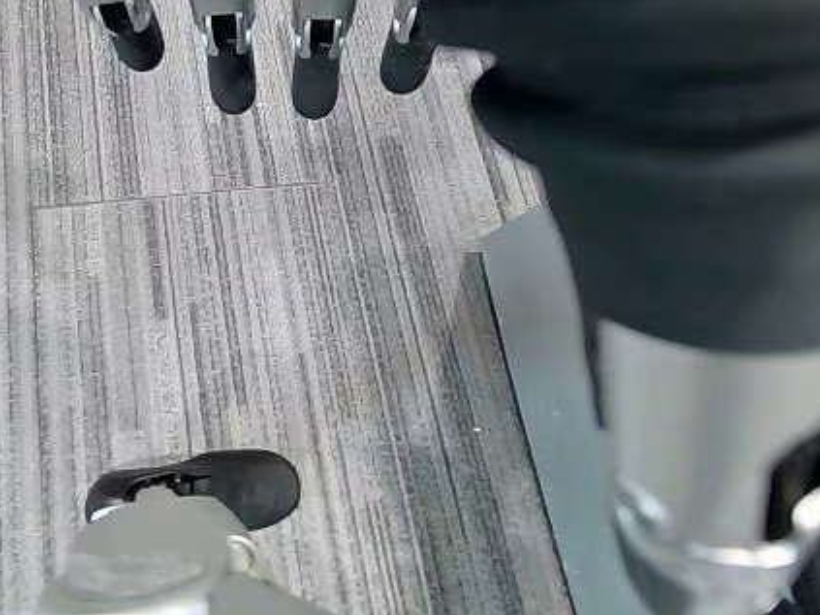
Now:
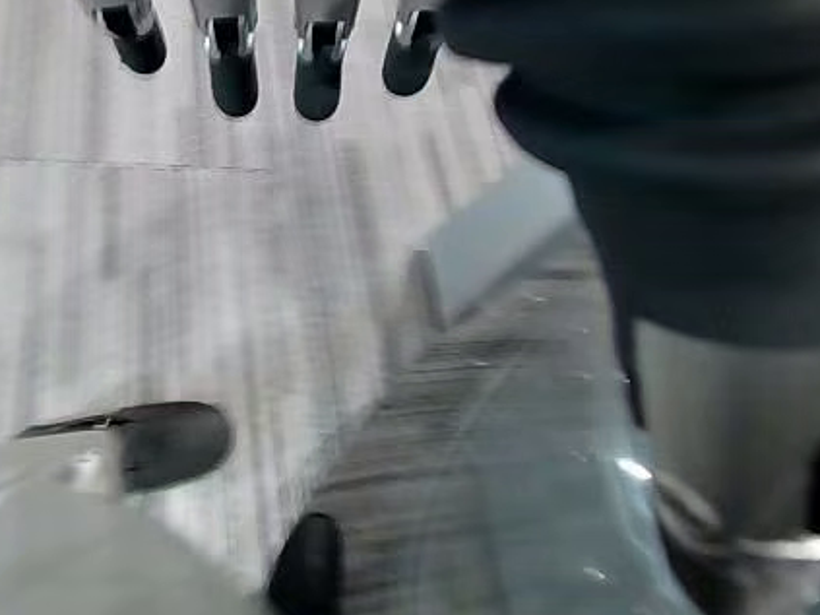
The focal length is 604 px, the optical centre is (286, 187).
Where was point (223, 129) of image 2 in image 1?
[254, 144]
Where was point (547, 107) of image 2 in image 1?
on the gripper
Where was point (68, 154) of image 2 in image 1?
[104, 192]
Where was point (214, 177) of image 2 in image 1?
[252, 198]
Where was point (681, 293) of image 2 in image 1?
on the gripper
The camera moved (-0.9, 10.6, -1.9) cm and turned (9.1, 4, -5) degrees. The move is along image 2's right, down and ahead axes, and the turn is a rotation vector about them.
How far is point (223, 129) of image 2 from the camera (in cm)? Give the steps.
In image 1: (254, 144)
Lens distortion: small
With the camera's turn undone = (254, 144) rotated by (-9.1, -4, 5) degrees = (211, 236)
Shift in y = 236 − 129 = 107 px
Pixels from centre = 236 − 187 = 49 px
Depth = (focal length × move down − pixels from centre × move ahead) / shift = (604 × 10.6 − 49 × (-1.9)) / 107 = (6402.4 − (-93.1)) / 107 = 6495.5 / 107 = 60.7 cm
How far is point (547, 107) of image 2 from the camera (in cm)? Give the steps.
In image 1: it moves with the camera, so can't triangulate
Estimated depth ≈ 7.8 cm
